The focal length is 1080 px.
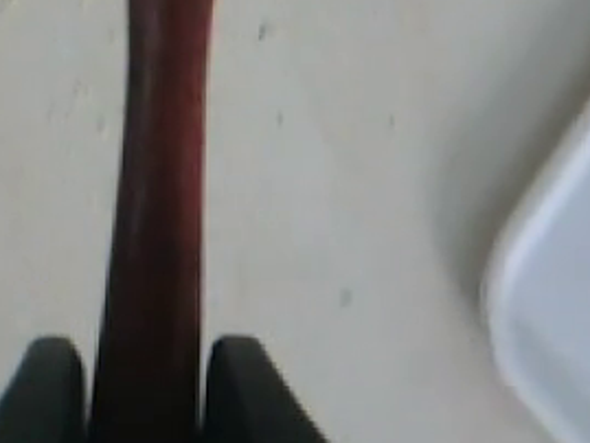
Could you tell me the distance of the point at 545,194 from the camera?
341 mm

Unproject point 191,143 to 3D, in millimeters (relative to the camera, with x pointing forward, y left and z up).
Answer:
(108, 10, 8)

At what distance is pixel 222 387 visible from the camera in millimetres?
104

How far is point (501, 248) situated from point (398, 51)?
6.7 centimetres

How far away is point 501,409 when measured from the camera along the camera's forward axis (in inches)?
13.57

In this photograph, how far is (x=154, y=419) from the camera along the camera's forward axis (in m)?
0.105

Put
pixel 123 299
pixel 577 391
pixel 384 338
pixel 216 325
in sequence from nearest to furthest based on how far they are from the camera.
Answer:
1. pixel 123 299
2. pixel 216 325
3. pixel 384 338
4. pixel 577 391

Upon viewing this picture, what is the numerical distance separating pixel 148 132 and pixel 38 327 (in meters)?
0.176

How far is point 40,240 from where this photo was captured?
0.884 feet

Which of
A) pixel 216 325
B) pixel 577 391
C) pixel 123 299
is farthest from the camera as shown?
pixel 577 391

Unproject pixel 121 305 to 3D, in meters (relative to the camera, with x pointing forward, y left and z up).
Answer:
(0.106, 0.017, -0.008)

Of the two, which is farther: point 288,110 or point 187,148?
point 288,110

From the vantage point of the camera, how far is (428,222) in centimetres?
32.8

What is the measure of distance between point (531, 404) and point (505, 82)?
0.097m

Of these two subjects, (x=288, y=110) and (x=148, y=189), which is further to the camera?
(x=288, y=110)

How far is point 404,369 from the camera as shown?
326mm

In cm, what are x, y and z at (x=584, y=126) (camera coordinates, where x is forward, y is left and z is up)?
(34.8, -8.8, 3.0)

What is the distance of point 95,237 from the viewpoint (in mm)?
277

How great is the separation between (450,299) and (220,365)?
230mm

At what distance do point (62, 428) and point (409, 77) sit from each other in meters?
0.242

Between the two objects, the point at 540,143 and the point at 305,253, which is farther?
the point at 540,143

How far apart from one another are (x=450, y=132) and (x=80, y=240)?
12.0cm

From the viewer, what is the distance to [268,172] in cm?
30.1
